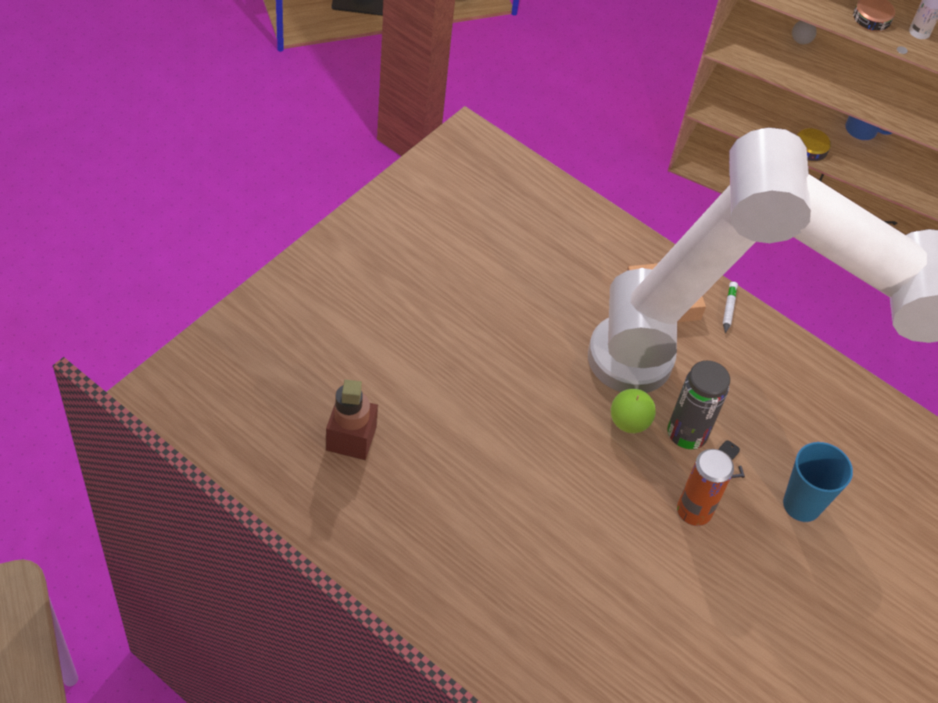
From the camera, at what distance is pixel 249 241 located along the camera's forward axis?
130.83 inches

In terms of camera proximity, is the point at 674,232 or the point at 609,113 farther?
the point at 609,113

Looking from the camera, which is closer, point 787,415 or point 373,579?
point 373,579

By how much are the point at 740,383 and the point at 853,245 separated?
0.410 meters

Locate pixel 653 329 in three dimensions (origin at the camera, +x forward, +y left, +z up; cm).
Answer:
(200.5, -26.5, 3.2)

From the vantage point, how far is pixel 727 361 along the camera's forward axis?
7.149 feet

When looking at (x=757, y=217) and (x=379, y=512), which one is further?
(x=379, y=512)

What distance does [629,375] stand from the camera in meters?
2.104

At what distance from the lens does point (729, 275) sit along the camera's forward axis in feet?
11.137

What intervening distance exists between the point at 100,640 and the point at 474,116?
4.090 ft

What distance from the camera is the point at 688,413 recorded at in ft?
6.576

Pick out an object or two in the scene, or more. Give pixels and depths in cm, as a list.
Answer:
- can (705, 487): 191.2 cm
- jar (699, 405): 197.6 cm

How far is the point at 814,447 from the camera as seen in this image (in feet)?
6.484

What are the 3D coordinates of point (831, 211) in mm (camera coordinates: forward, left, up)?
(1793, -467, 181)

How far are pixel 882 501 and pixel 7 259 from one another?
2096mm

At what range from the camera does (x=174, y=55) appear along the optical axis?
12.025 ft

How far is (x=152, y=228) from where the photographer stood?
332.0 cm

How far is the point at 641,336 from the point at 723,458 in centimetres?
22.4
